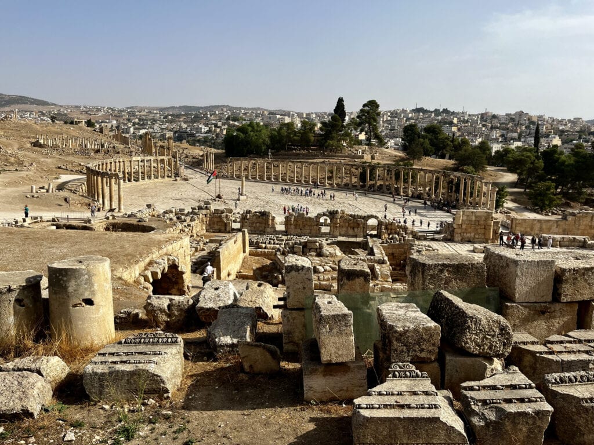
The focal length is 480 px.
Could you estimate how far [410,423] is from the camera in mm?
4906

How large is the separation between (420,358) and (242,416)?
7.99 ft

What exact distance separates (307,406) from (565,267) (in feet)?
15.3

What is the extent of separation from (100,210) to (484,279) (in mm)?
39993

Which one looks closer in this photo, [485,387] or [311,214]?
[485,387]

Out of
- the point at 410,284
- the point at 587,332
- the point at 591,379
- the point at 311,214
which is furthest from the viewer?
the point at 311,214

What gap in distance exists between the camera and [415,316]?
6.57 m

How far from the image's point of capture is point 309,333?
817 cm

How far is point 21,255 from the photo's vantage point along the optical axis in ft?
49.7

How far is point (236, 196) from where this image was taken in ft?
198

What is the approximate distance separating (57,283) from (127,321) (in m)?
2.15

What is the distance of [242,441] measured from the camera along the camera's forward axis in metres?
5.53

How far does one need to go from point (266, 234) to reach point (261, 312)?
23477 millimetres

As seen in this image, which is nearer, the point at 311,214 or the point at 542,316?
the point at 542,316

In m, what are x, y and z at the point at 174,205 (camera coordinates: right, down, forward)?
(-13.19, -1.85, 51.56)

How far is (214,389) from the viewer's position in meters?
6.82

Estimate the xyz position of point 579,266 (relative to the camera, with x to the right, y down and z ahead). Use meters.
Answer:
(4.54, 0.70, 7.66)

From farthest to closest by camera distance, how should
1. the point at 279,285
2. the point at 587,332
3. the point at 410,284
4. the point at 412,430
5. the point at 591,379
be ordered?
the point at 279,285 → the point at 410,284 → the point at 587,332 → the point at 591,379 → the point at 412,430

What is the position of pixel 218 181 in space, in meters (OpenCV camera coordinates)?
(-11.73, -6.15, 71.81)

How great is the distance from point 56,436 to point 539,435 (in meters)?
5.46

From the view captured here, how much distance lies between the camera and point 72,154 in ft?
253

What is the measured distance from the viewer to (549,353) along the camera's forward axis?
6.57m
